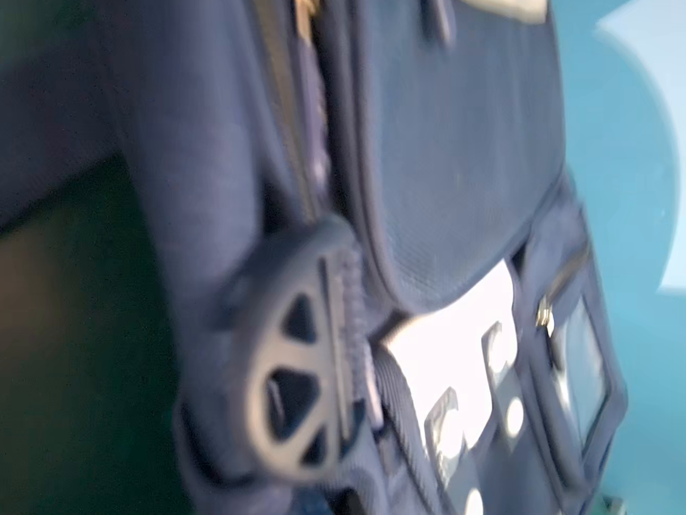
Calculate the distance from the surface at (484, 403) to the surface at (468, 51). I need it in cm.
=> About 12.6 centimetres
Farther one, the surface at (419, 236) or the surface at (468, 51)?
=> The surface at (468, 51)
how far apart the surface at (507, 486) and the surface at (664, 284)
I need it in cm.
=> About 23.1 centimetres
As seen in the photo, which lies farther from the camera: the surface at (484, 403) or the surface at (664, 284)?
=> The surface at (664, 284)
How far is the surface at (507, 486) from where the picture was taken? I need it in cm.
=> About 16.9 centimetres
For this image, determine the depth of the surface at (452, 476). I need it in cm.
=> About 12.6 centimetres
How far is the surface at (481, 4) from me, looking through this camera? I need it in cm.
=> About 14.0 centimetres
